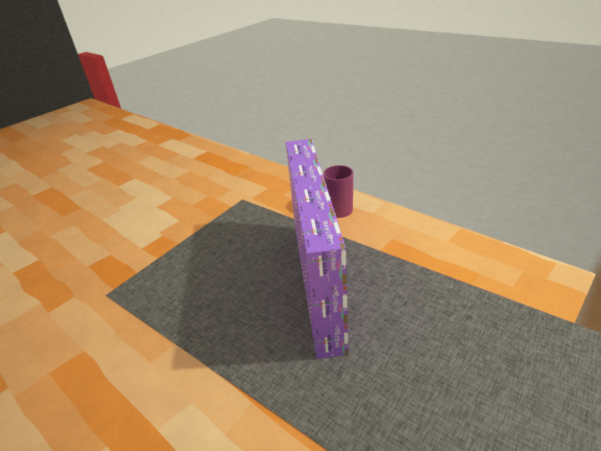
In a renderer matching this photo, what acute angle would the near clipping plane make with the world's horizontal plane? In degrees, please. around 54°
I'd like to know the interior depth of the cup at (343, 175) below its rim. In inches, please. around 2.8 inches
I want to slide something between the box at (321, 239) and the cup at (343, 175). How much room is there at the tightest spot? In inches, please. around 1.8 inches
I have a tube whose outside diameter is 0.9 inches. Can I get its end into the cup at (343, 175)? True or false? true
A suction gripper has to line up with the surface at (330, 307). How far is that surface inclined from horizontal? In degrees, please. around 90°
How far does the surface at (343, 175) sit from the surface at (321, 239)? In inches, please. around 13.4 inches
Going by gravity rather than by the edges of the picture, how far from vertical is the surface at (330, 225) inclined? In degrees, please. around 90°
